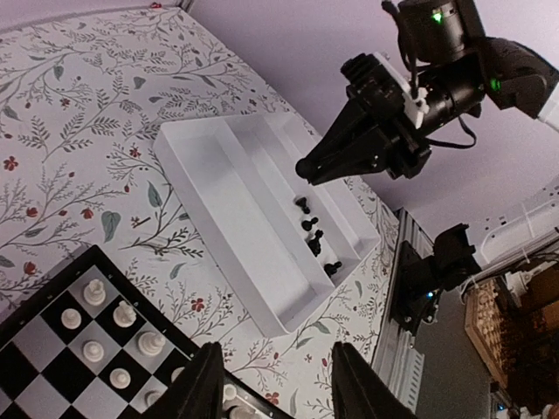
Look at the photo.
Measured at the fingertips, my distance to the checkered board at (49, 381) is 18.5 centimetres.
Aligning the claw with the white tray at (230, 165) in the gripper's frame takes 6.3 centimetres left and 3.2 centimetres down.
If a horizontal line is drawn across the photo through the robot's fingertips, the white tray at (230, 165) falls above it.
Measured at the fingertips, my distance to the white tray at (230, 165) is 32.0 centimetres.
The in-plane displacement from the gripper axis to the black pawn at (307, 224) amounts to 4.2 centimetres right and 11.5 centimetres down.
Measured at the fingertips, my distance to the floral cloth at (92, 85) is 38.5 centimetres.
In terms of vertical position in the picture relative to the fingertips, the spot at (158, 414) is further down.
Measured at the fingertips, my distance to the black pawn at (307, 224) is 32.4 centimetres.
